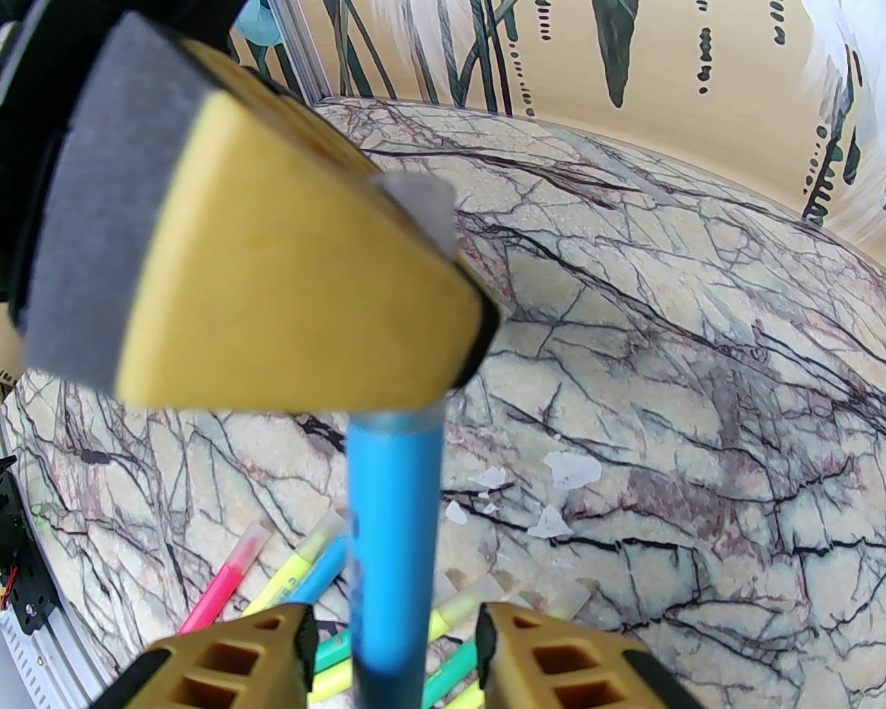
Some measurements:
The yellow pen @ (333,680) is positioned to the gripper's left.
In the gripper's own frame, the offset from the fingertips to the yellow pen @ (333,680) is 1.5 inches to the left, 6.5 inches down and 1.7 inches forward.
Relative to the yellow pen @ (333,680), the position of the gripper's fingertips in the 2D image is higher.
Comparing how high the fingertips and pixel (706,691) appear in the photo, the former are higher.
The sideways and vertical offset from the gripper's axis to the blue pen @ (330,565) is 1.6 inches to the left and 5.3 inches down.
